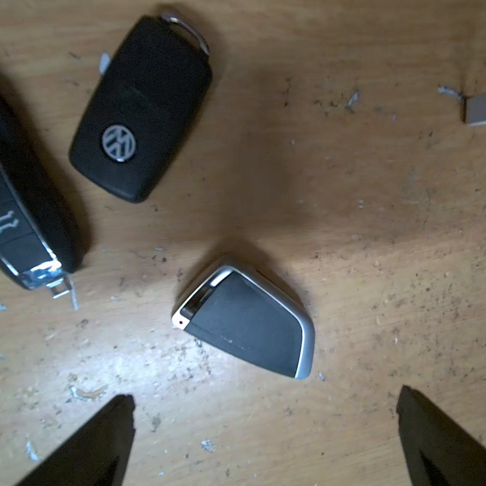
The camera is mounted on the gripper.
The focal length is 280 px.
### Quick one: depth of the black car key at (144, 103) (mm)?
106

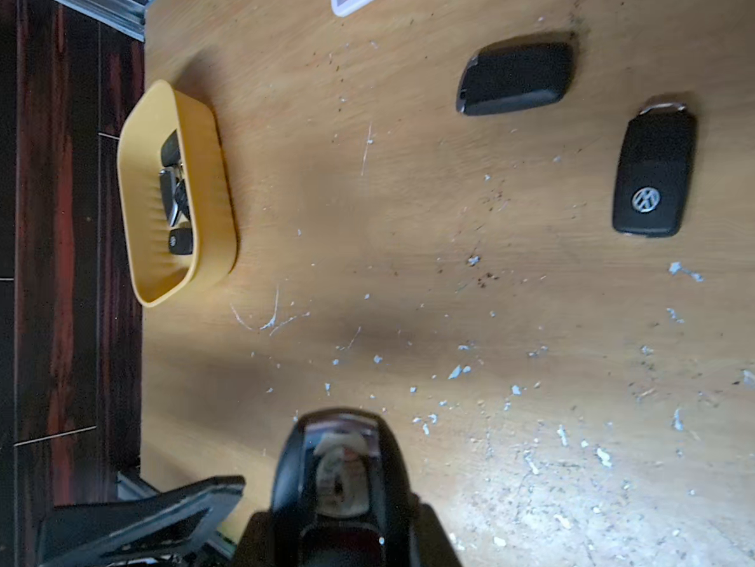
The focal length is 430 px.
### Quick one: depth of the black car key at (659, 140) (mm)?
234

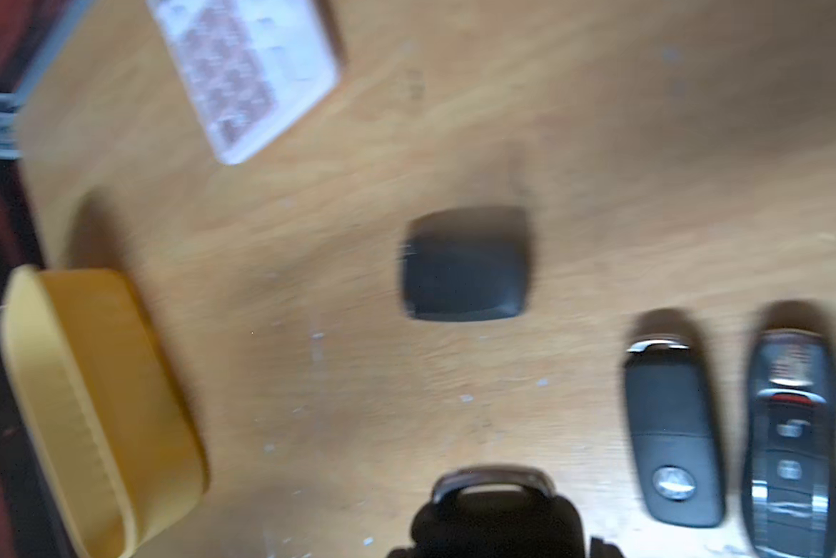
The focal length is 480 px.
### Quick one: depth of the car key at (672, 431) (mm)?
178

